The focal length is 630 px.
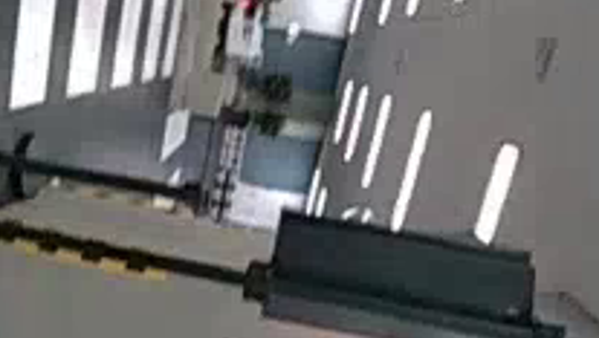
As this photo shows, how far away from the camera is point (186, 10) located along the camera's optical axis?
668.0 centimetres

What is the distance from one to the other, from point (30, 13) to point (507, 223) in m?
3.134

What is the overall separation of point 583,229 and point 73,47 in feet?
8.943

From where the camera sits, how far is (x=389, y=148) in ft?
26.269

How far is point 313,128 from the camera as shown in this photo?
42.143ft

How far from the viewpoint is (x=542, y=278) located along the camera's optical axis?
363.6cm

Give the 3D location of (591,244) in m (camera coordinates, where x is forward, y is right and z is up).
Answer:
(3.274, 1.364, -0.371)

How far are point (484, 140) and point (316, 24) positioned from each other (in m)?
8.169

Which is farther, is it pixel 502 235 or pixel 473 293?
pixel 502 235

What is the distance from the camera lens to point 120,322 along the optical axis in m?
2.495

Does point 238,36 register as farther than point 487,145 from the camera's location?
Yes

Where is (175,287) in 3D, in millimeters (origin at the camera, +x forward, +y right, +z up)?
(2476, -504, -481)

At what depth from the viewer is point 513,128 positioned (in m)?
4.565

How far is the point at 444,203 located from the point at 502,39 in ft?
4.462

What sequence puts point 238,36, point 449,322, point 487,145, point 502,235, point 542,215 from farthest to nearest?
point 238,36, point 487,145, point 502,235, point 542,215, point 449,322

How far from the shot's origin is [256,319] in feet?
8.245

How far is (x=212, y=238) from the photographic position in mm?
2902

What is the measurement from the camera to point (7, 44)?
2.348 meters

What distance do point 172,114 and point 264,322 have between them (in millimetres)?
4757

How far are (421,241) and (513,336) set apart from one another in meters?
0.339

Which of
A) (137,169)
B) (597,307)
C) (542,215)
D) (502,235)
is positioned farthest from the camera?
(137,169)

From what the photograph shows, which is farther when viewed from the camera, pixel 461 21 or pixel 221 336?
pixel 461 21

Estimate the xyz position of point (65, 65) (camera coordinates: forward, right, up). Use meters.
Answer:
(3.085, -1.192, 0.539)
